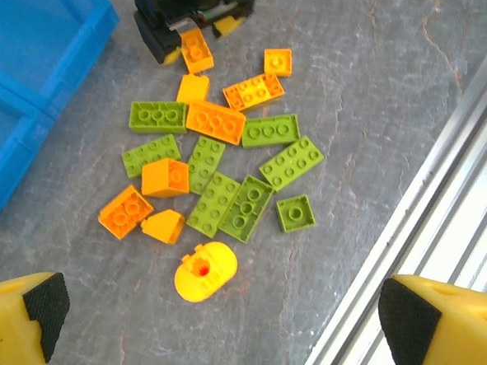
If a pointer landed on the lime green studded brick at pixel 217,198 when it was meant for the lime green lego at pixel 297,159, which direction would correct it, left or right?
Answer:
Right
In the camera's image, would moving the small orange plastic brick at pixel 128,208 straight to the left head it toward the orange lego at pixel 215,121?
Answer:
No
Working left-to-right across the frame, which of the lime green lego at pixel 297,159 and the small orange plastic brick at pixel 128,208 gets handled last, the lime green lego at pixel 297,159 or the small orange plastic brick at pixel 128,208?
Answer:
The lime green lego
